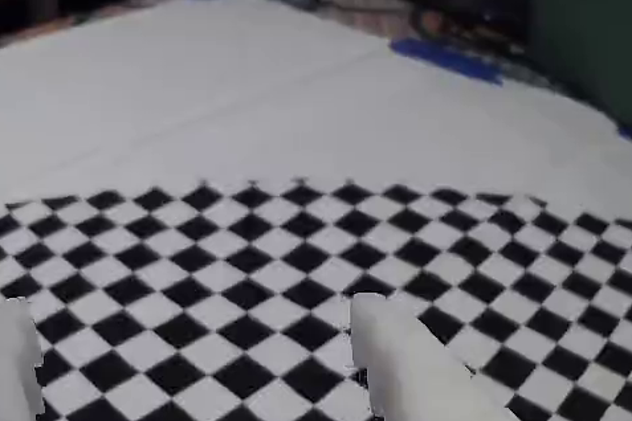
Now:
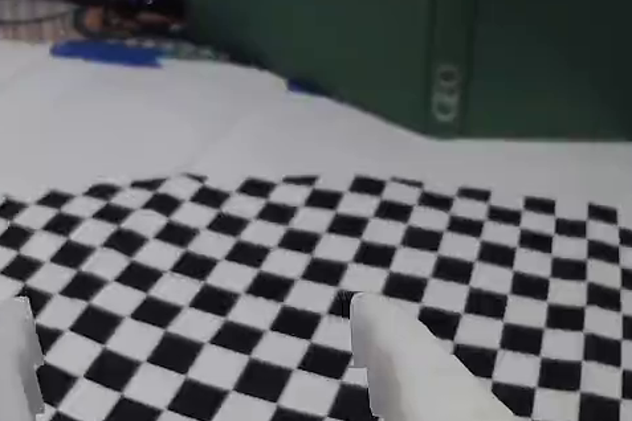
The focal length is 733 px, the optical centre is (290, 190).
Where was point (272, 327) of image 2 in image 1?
[596, 359]
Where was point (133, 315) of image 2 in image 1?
[473, 324]
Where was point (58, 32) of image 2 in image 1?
[397, 28]
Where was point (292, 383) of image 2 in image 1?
[607, 415]
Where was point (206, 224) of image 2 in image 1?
[546, 249]
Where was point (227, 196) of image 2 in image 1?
[565, 226]
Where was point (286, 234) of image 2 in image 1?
[615, 274]
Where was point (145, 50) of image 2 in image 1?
[484, 65]
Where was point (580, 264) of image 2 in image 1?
out of view
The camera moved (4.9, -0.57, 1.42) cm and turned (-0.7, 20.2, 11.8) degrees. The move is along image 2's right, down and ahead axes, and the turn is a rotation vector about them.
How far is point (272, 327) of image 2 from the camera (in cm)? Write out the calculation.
Same point in image 1: (596, 359)
Lens distortion: too large to triangulate
Estimated depth ≈ 31.4 cm
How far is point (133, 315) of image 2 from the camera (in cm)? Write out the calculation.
Same point in image 1: (473, 324)
Lens distortion: too large to triangulate
Estimated depth ≈ 31.6 cm
